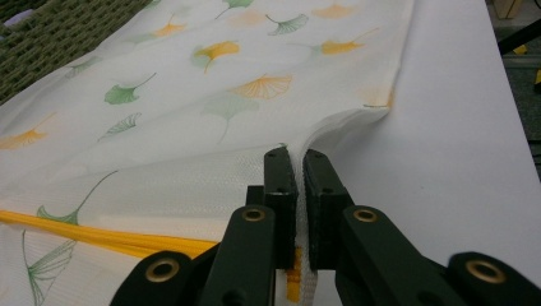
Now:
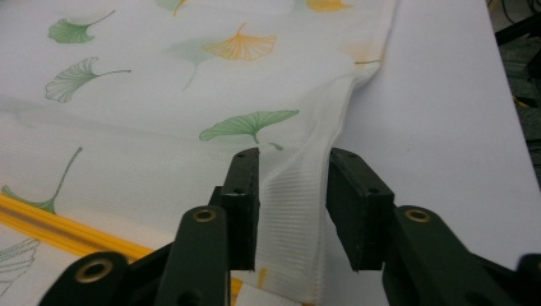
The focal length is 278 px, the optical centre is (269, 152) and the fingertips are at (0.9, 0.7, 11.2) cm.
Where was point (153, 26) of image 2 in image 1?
[187, 82]
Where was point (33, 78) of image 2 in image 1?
[90, 134]
